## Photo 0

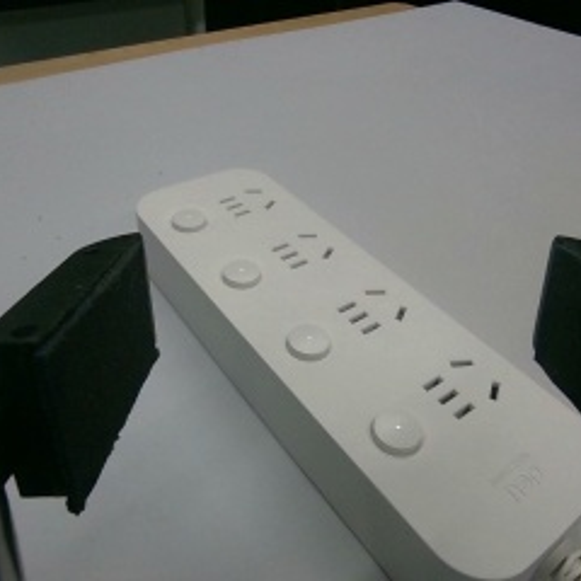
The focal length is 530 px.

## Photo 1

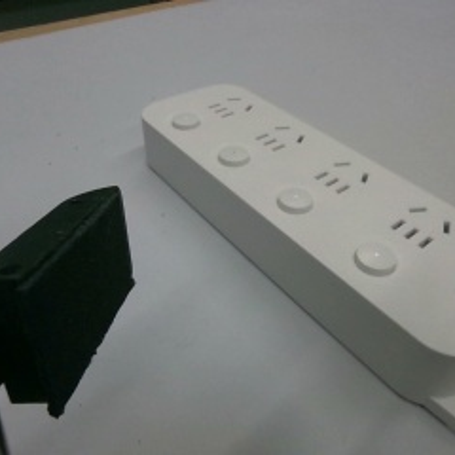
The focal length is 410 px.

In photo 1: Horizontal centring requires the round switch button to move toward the left.
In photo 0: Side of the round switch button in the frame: right.
